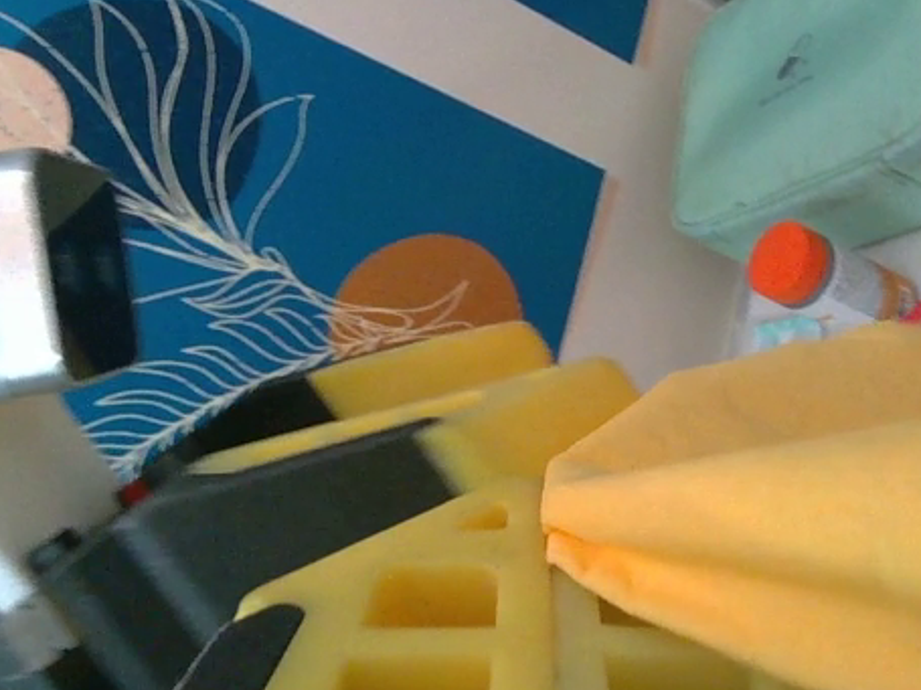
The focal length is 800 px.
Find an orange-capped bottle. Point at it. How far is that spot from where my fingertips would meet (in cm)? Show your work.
Where the fingertips would meet: at (550, 523), depth ≈ 9.4 cm
Orange-capped bottle: at (816, 270), depth ≈ 49.0 cm
Ahead = object depth − fingertip depth = 49.0 − 9.4 = 39.6 cm
Right of the fingertips ≈ 17.0 cm
Down from the fingertips ≈ -1.4 cm
Total distance = √(ahead² + right² + down²) = √(39.6² + 17.0² + (-1.4)²) = 43.1 cm
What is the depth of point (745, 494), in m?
0.06
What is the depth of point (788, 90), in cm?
59.0
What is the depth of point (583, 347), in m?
0.67
